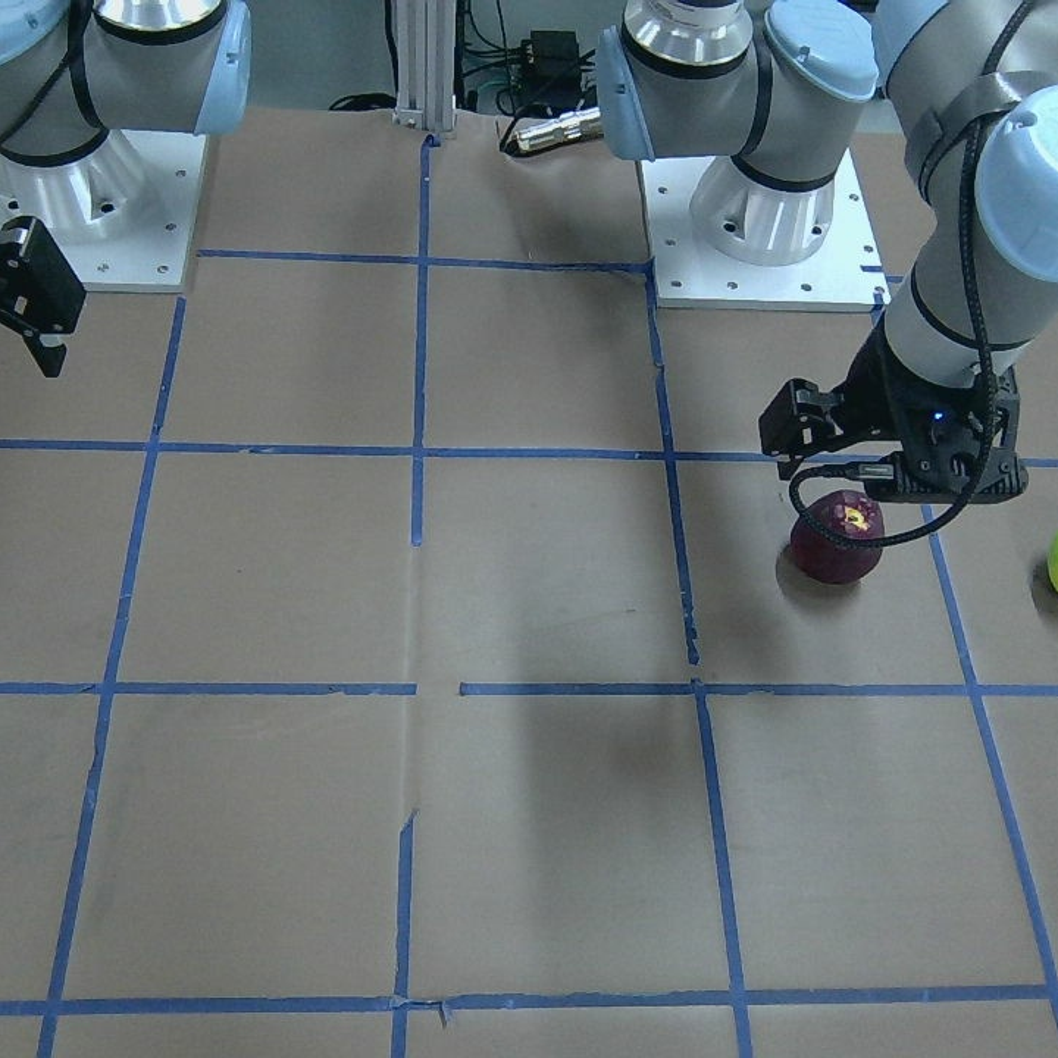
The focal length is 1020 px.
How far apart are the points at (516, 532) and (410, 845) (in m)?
0.294
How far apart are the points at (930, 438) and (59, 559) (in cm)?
71.0
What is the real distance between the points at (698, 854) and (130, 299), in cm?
76.5
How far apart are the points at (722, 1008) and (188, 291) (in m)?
0.824
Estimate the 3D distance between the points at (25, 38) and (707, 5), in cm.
58.5
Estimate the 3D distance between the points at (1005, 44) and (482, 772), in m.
0.598
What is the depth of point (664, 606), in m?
0.906
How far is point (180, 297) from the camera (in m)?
1.047
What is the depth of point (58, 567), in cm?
89.3
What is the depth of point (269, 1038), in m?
0.718
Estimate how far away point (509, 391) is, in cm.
101.3
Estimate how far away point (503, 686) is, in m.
0.857
